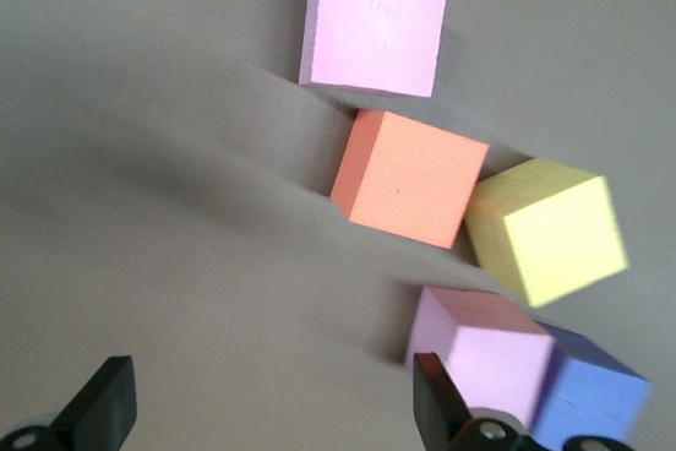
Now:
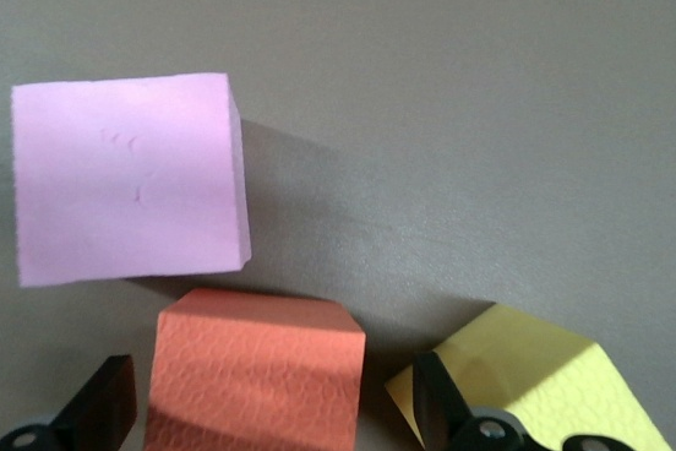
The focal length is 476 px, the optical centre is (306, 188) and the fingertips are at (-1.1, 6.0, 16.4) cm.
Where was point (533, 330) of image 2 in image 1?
[560, 170]
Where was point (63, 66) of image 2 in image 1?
out of view
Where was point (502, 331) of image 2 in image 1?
[539, 170]
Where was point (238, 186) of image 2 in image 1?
[437, 49]
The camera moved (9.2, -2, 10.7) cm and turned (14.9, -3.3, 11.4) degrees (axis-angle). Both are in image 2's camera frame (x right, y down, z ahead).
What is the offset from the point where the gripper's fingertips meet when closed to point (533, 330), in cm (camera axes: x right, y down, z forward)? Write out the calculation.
Same point in image 1: (560, 170)
Lens distortion: small
Without the rotation = (560, 170) rotated by (-14.9, 3.3, -11.4) degrees = (603, 240)
Disparity in y = 240 - 330 = -90 px
Pixels from centre = 240 - 188 = 52 px
Depth = (focal length * move down - pixels from centre * move ahead) / disparity = (476 * (-2) - 52 * 10.7) / (-90) = (-952 - 556.4) / (-90) = -1508.4 / (-90) = 16.8 cm
Right of the camera = (x - centre x) * depth / focal length = (533 - 306) * 16.8 / 476 = 8.0 cm
Down from the camera = (y - centre y) * depth / focal length = (330 - 188) * 16.8 / 476 = 5.0 cm
From the fingertips = (right, down, depth) - fingertips = (8.0, 5.0, 16.8) - (-1.1, 6.0, 16.4) = (9.1, -1.0, 0.4) cm
Between the fingers? no
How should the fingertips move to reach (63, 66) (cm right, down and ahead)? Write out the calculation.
Same point in image 1: out of view, so can't triangulate
Estimated depth ~ 19.9 cm
Right of the camera = (x - centre x) * depth / focal length = (63 - 306) * 19.9 / 476 = -10.2 cm
Down from the camera = (y - centre y) * depth / focal length = (66 - 188) * 19.9 / 476 = -5.1 cm
From the fingertips = (right, down, depth) - fingertips = (-10.2, -5.1, 19.9) - (-1.1, 6.0, 16.4) = (-9.1, -11.1, 3.5) cm
Between the fingers? no
